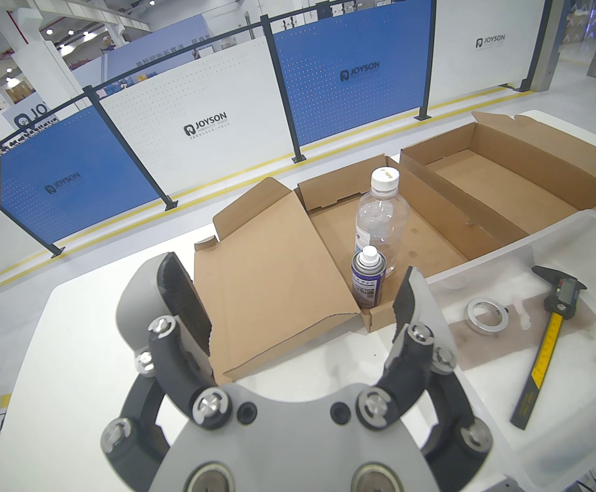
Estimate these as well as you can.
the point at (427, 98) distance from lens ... 7.4 ft
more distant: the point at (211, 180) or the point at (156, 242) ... the point at (211, 180)
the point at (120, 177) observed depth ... 6.9 ft
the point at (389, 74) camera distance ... 6.7 ft
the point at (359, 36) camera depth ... 5.9 ft
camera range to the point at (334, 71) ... 6.4 ft
